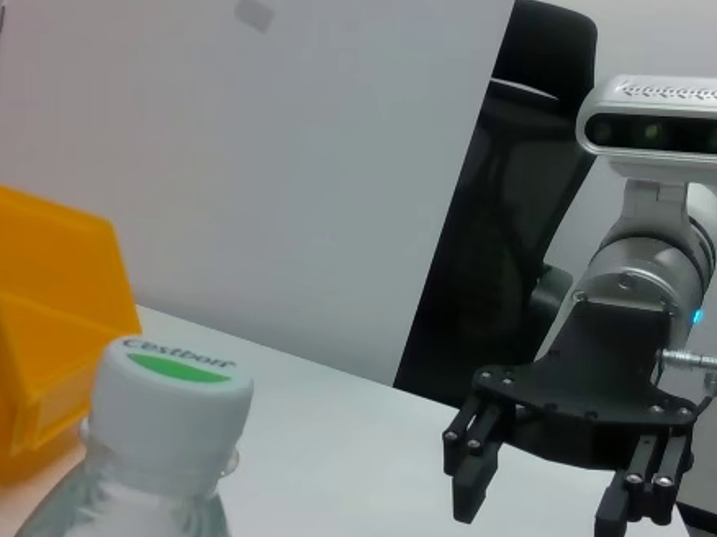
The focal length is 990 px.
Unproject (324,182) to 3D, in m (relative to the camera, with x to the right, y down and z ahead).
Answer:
(-0.028, -0.072, 0.843)

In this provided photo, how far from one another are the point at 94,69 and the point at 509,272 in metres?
1.518

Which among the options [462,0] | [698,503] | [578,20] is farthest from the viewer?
[698,503]

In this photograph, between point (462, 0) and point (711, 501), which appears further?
point (711, 501)

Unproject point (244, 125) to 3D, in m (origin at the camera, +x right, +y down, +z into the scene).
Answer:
(-0.095, -0.119, 0.833)

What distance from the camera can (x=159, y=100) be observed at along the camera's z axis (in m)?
0.829

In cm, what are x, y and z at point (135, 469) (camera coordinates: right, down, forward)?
(-4.4, 4.0, 19.4)

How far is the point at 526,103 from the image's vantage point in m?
2.236

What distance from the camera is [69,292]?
1.886 feet

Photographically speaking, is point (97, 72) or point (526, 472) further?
point (97, 72)

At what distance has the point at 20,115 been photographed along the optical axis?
83.1cm

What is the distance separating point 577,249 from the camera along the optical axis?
2.364 meters

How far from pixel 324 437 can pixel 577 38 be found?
1707 mm

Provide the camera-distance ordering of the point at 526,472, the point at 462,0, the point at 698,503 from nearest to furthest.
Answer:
the point at 526,472 < the point at 462,0 < the point at 698,503

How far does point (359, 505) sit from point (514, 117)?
176.1 centimetres

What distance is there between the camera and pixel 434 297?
2.244 m

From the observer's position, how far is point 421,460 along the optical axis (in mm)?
680

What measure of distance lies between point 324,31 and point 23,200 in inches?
13.03

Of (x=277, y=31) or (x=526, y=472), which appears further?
(x=277, y=31)

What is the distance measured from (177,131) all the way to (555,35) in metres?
1.526

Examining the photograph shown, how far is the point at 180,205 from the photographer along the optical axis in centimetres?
84.9

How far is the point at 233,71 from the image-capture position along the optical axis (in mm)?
823

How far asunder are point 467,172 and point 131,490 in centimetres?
208.8
